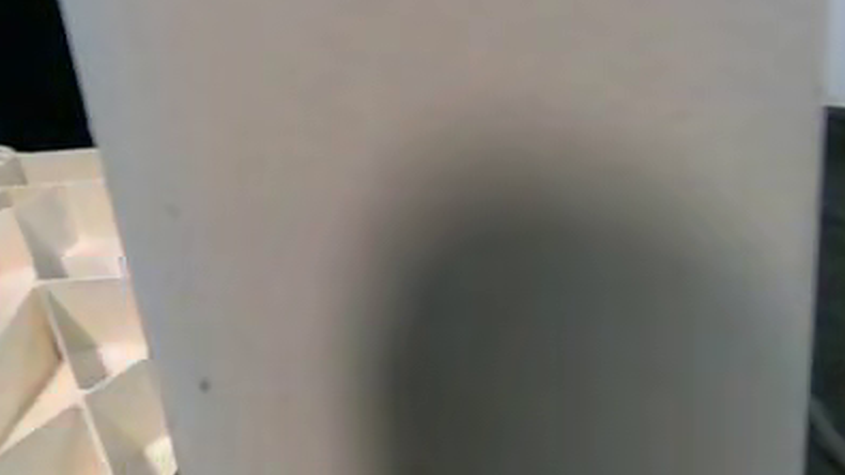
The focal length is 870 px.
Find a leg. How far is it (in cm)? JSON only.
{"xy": [465, 206], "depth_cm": 5.1}
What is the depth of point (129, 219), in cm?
5.7
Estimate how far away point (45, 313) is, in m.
0.348
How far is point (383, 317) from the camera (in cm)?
5.4
